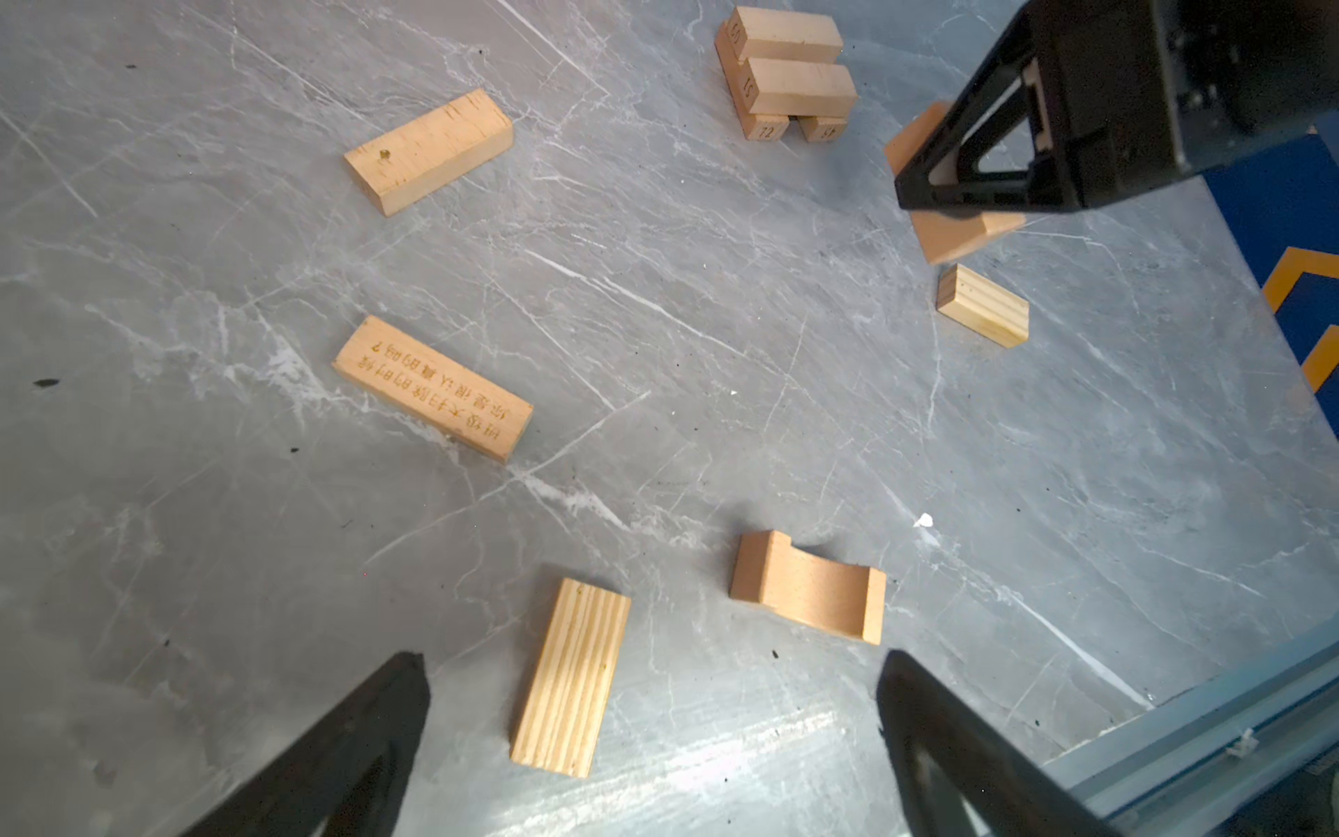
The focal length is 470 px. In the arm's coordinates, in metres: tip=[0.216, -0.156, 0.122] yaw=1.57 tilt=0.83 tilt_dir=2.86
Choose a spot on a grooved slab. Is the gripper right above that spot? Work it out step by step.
Grooved slab: at (570, 678)
Going straight down, the gripper lands at: (574, 631)
Offset right in the picture ~ -0.001 m
Offset up in the picture ~ -0.015 m
Picture right, in the arm's axes = (cos(yaw), sin(yaw)) = (cos(1.57), sin(1.57)) = (0.001, 1.000)
Picture up, in the arm's axes = (-sin(yaw), cos(yaw)) = (-1.000, 0.001)
Move = offset right * picture right + offset up * picture up = -0.001 * (0.001, 1.000) + (-0.015) * (-1.000, 0.001) = (0.015, -0.001) m
New position = tip + move = (0.216, -0.156) + (0.015, -0.001) = (0.231, -0.157) m
Length of the move = sqrt(0.015**2 + (-0.001)**2) = 0.015 m
Lined up (within 0.02 m)? 0.015 < 0.02, so yes
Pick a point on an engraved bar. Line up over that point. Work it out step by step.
Engraved bar: at (434, 388)
Going straight down, the gripper lands at: (574, 631)
Offset right in the picture ~ -0.062 m
Offset up in the picture ~ 0.087 m
Picture right, in the arm's axes = (cos(yaw), sin(yaw)) = (cos(1.57), sin(1.57)) = (0.001, 1.000)
Picture up, in the arm's axes = (-sin(yaw), cos(yaw)) = (-1.000, 0.001)
Move = offset right * picture right + offset up * picture up = -0.062 * (0.001, 1.000) + 0.087 * (-1.000, 0.001) = (-0.087, -0.062) m
New position = tip + move = (0.216, -0.156) + (-0.087, -0.062) = (0.129, -0.218) m
Length of the move = sqrt((-0.087)**2 + (-0.062)**2) = 0.107 m
Already lined up (within 0.02 m)? 0.107 >= 0.02, so no
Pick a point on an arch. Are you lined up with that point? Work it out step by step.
Arch: at (807, 594)
Going straight down, the gripper lands at: (574, 631)
Offset right in the picture ~ 0.107 m
Offset up in the picture ~ 0.011 m
Picture right, in the arm's axes = (cos(yaw), sin(yaw)) = (cos(1.57), sin(1.57)) = (0.001, 1.000)
Picture up, in the arm's axes = (-sin(yaw), cos(yaw)) = (-1.000, 0.001)
Move = offset right * picture right + offset up * picture up = 0.107 * (0.001, 1.000) + 0.011 * (-1.000, 0.001) = (-0.011, 0.107) m
New position = tip + move = (0.216, -0.156) + (-0.011, 0.107) = (0.205, -0.049) m
Length of the move = sqrt((-0.011)**2 + 0.107**2) = 0.108 m
Lined up (within 0.02 m)? 0.108 >= 0.02, so no
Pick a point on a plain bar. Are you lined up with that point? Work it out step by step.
Plain bar: at (430, 151)
Going straight down, the gripper lands at: (574, 631)
Offset right in the picture ~ -0.078 m
Offset up in the picture ~ 0.195 m
Picture right, in the arm's axes = (cos(yaw), sin(yaw)) = (cos(1.57), sin(1.57)) = (0.001, 1.000)
Picture up, in the arm's axes = (-sin(yaw), cos(yaw)) = (-1.000, 0.001)
Move = offset right * picture right + offset up * picture up = -0.078 * (0.001, 1.000) + 0.195 * (-1.000, 0.001) = (-0.195, -0.078) m
New position = tip + move = (0.216, -0.156) + (-0.195, -0.078) = (0.021, -0.234) m
Length of the move = sqrt((-0.195)**2 + (-0.078)**2) = 0.210 m
Lined up (within 0.02 m)? 0.210 >= 0.02, so no
